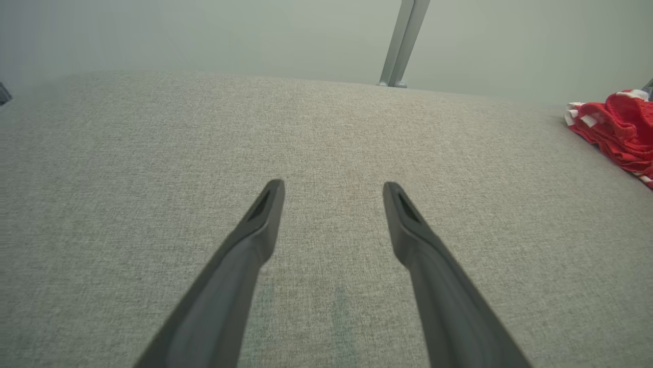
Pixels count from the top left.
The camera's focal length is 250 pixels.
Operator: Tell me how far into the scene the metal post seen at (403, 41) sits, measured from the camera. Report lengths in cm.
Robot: The metal post seen at (403, 41) sits about 59.7 cm away.
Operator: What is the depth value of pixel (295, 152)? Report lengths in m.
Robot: 0.219 m.
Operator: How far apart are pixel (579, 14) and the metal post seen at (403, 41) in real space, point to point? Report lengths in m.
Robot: approx 0.420 m
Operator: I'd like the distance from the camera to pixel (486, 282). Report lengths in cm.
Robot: Depth: 16.2 cm.
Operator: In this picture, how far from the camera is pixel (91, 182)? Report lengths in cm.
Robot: It's 17.1 cm away.
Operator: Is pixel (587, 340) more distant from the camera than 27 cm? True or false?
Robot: False
